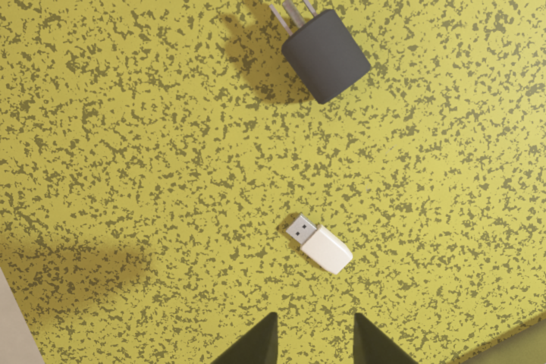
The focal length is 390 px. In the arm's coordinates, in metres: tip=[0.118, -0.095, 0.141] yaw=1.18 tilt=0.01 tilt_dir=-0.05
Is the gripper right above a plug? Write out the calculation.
Plug: at (320, 244)
Where the gripper would land: (316, 232)
Offset right in the picture: about 0.002 m
Offset up in the picture: about -0.007 m
Picture right, in the arm's axes = (cos(yaw), sin(yaw)) = (cos(1.18), sin(1.18)) = (0.381, 0.925)
Picture up, in the arm's axes = (-sin(yaw), cos(yaw)) = (-0.925, 0.381)
Move = offset right * picture right + offset up * picture up = 0.002 * (0.381, 0.925) + (-0.007) * (-0.925, 0.381) = (0.007, -0.001) m
New position = tip + move = (0.118, -0.095) + (0.007, -0.001) = (0.125, -0.096) m
Distance to move = sqrt(0.007^2 + (-0.001)^2) = 0.007 m
Lined up (within 0.02 m)? 0.007 < 0.02, so yes
